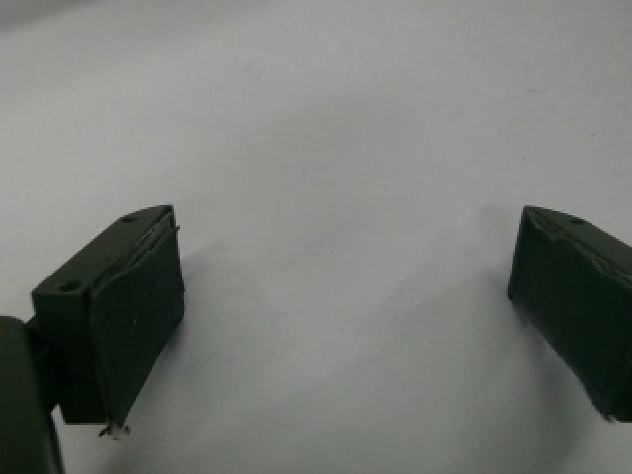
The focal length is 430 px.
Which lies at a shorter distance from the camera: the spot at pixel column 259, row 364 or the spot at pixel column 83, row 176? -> From the camera's viewpoint, the closer of the spot at pixel column 259, row 364 and the spot at pixel column 83, row 176 is the spot at pixel column 259, row 364.
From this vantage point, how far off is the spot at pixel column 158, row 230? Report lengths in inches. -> The z-distance from the camera to the spot at pixel column 158, row 230 is 3.3 inches.
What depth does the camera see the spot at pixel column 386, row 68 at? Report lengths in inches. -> The camera depth at the spot at pixel column 386, row 68 is 5.4 inches.
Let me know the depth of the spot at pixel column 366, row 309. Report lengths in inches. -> From the lens, the spot at pixel column 366, row 309 is about 4.1 inches away.
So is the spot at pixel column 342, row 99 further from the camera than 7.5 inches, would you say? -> No.
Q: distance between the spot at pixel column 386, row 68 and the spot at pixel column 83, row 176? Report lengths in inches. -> The Euclidean distance from the spot at pixel column 386, row 68 to the spot at pixel column 83, row 176 measures 3.8 inches.
